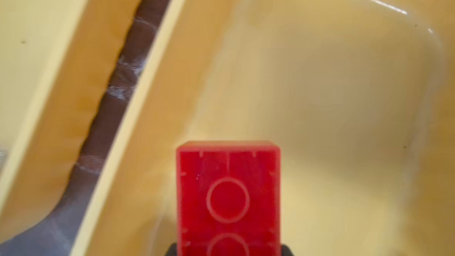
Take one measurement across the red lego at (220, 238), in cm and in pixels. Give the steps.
Actual size ≈ 3.0 cm
Endpoints: (178, 238), (279, 238)
Apparent size = 279 - 178 = 101 px
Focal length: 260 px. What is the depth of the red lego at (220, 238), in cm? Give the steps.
Depth = focal length · actual size / apparent size = 260 · 3.0 / 101 = 7.7 cm
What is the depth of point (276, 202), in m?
0.077
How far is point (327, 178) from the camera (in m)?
0.159
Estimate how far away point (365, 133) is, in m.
0.160
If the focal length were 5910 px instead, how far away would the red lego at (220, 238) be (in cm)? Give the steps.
Depth = focal length · actual size / apparent size = 5910 · 3.0 / 101 = 175.5 cm
